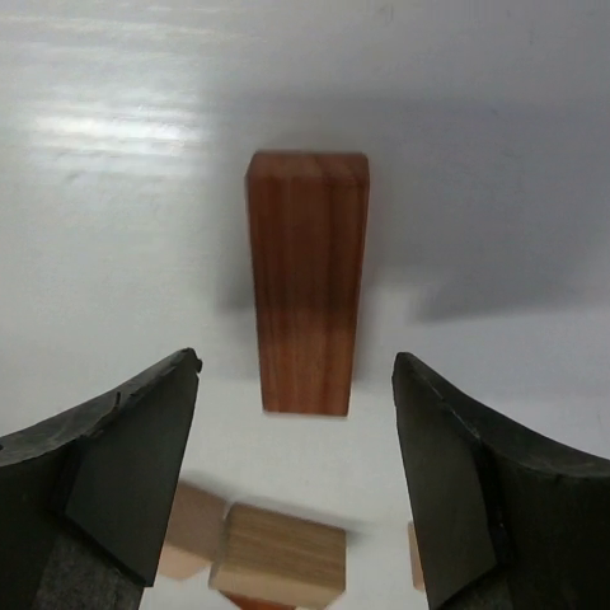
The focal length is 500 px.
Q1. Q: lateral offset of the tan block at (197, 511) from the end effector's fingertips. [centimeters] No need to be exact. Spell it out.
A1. five centimetres to the left

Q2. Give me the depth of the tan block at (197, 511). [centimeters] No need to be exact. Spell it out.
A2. twenty-three centimetres

